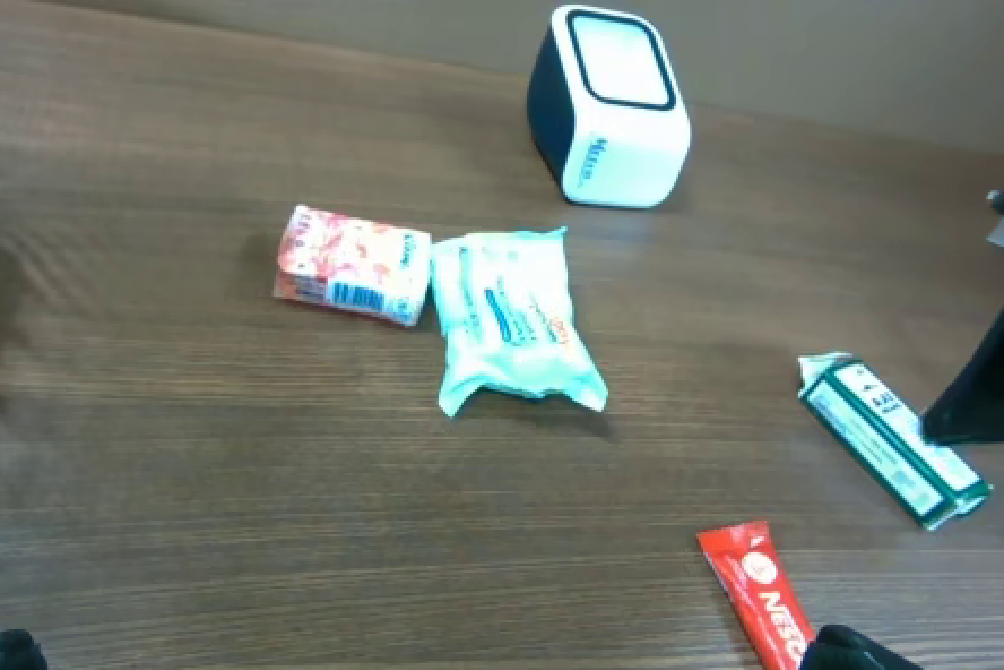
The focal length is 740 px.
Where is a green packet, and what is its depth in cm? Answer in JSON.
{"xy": [928, 476], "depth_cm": 36.6}
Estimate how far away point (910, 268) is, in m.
0.558
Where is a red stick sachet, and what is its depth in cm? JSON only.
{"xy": [736, 546], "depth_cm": 32.5}
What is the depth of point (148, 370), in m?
0.324
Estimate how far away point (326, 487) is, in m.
0.305
